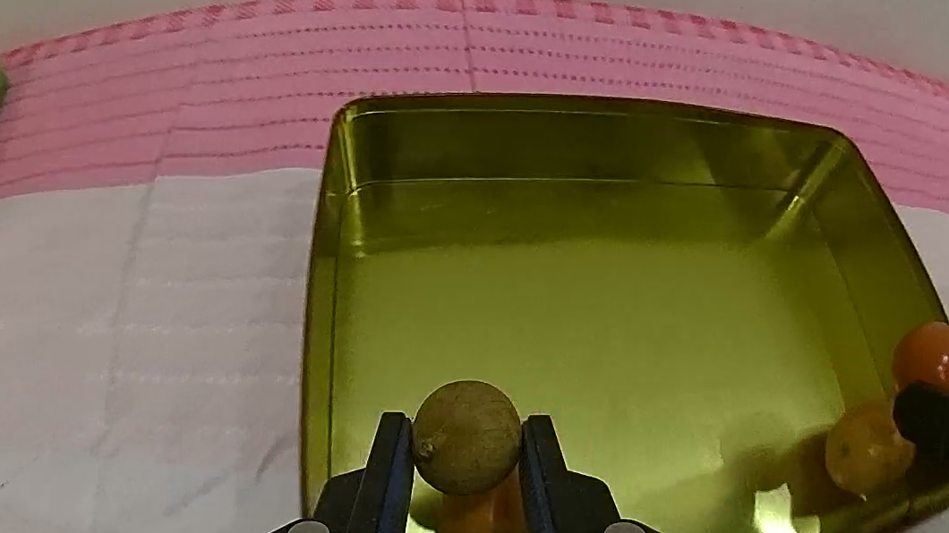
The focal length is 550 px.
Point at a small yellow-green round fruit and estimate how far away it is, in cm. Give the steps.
Location: (467, 425)
Opposite edges: (467, 380), (467, 494)
Apparent size = 494 - 380 = 114 px
Actual size ≈ 2.5 cm
Distance from the camera = focal length × actual size / apparent size = 550 × 2.5 / 114 = 12.1 cm
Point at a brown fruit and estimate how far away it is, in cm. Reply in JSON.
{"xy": [865, 449], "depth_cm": 15.1}
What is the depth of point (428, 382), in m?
0.189
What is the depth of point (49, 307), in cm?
19.1
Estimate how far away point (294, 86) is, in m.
0.268
